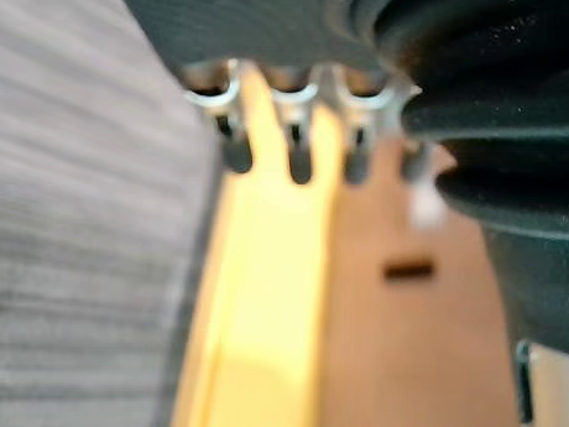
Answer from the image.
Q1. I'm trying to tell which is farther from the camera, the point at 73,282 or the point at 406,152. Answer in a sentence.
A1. The point at 73,282 lies farther out.

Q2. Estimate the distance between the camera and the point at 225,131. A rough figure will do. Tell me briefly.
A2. Around 15 cm.

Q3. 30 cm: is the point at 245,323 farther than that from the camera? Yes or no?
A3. yes

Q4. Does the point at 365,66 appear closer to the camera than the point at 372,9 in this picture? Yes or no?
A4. no

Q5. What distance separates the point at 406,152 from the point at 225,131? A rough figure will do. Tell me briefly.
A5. Roughly 7 cm in a straight line.

